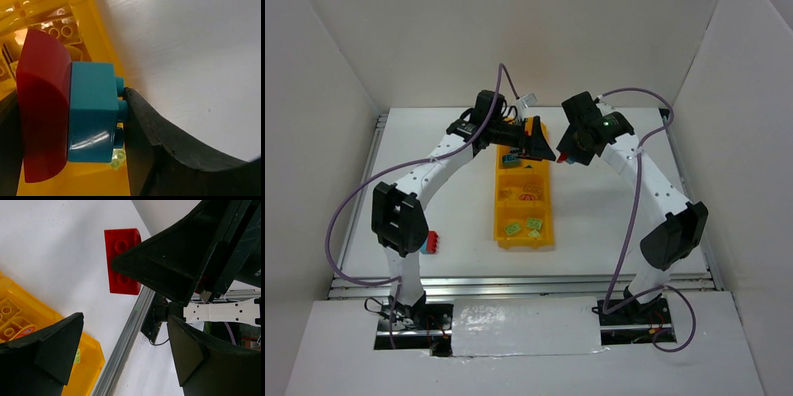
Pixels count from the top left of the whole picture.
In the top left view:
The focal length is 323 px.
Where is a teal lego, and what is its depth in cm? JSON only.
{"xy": [91, 111], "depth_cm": 12.2}
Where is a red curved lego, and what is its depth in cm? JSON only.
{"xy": [41, 107], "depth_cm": 12.0}
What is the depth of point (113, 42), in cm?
37.9
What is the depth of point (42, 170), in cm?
14.0
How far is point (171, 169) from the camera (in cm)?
6.1
